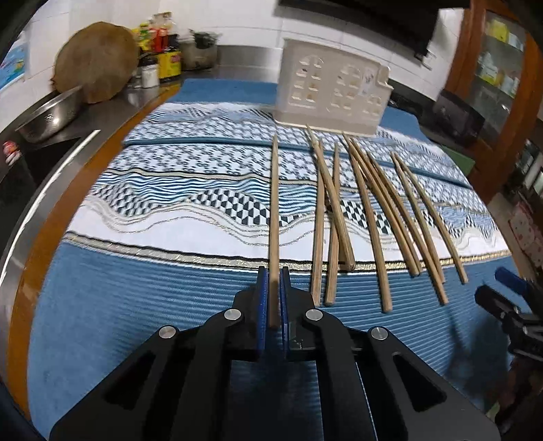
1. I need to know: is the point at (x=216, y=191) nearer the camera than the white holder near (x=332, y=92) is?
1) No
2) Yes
2
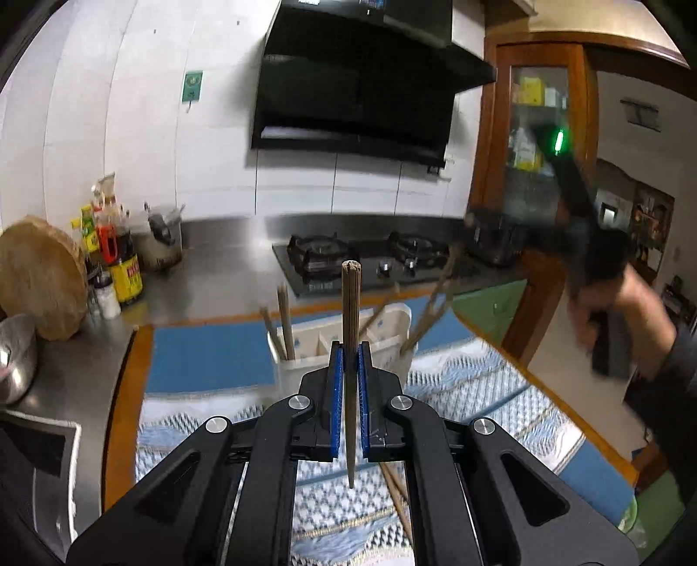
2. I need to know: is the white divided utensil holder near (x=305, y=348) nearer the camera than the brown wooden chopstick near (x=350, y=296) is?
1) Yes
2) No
2
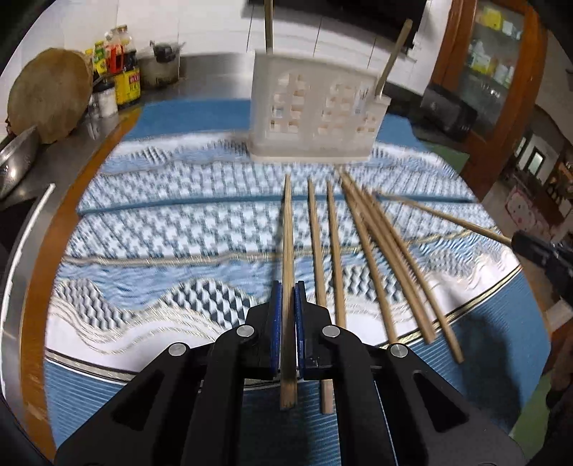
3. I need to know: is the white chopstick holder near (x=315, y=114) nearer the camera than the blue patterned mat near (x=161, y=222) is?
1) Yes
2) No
2
